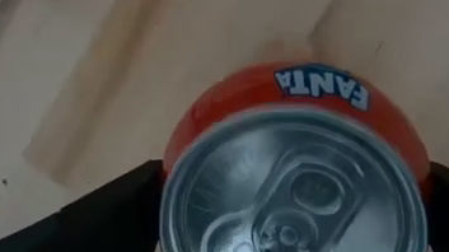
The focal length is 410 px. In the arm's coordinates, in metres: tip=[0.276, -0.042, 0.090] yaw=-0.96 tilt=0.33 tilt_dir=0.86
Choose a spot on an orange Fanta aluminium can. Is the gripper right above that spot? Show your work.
Orange Fanta aluminium can: pixel (294, 211)
Spot straight below the gripper: (293, 182)
Gap right in the picture ≈ 0.000 m
Gap up in the picture ≈ -0.001 m
Picture right, in the arm's axes = (cos(yaw), sin(yaw)) = (cos(-0.96), sin(-0.96)) = (0.574, -0.819)
Picture up, in the arm's axes = (-sin(yaw), cos(yaw)) = (0.819, 0.574)
Move = gap right × picture right + gap up × picture up = 0.000 × (0.574, -0.819) + (-0.001) × (0.819, 0.574) = (-0.001, -0.001) m
Target = tip + move = (0.276, -0.042) + (-0.001, -0.001) = (0.275, -0.043) m
Length of the move = √((-0.001)² + (-0.001)²) = 0.001 m
Lined up (within 0.02 m)? 0.001 < 0.02, so yes
